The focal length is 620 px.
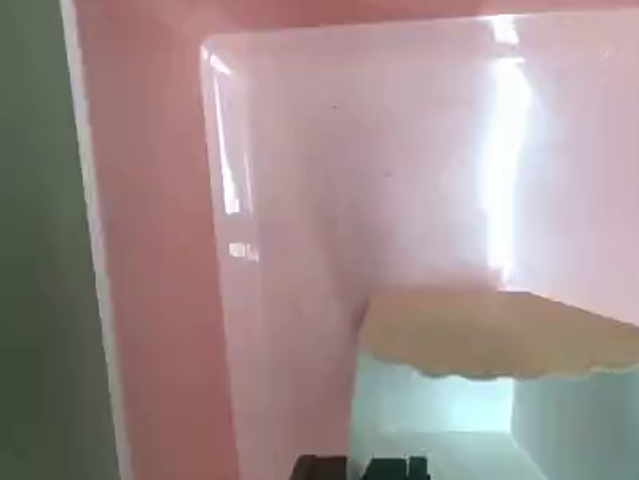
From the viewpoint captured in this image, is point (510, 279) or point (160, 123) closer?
point (160, 123)

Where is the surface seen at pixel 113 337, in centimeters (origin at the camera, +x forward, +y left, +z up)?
(20.6, 6.6, -3.2)

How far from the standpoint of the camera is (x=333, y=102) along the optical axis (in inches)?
11.67

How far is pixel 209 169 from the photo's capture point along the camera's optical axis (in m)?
0.30

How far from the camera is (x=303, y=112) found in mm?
299

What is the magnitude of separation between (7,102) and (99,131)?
0.13 m

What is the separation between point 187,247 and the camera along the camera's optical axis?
10.71 inches

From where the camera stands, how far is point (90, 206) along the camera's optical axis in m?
0.21

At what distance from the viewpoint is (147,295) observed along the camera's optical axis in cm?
23.3

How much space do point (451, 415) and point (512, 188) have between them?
0.11 metres

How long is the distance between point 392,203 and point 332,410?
10.5 centimetres

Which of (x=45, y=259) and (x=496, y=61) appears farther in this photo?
(x=45, y=259)

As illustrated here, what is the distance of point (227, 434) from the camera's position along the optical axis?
29.7 cm

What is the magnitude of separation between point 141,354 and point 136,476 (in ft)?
0.13

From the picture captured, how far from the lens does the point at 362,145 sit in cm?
29.5

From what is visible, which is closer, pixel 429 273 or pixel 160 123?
pixel 160 123

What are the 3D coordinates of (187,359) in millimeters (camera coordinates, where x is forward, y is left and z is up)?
(260, 54, -50)

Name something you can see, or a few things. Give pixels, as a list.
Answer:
- carton (587, 423)
